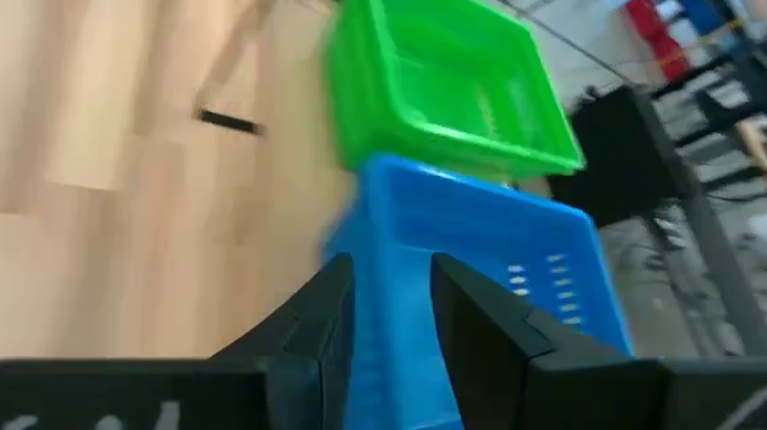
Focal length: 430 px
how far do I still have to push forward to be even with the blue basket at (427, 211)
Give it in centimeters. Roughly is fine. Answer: About 9 cm
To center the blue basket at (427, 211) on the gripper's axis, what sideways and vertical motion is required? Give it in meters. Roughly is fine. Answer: Right: 0.02 m; down: 0.02 m
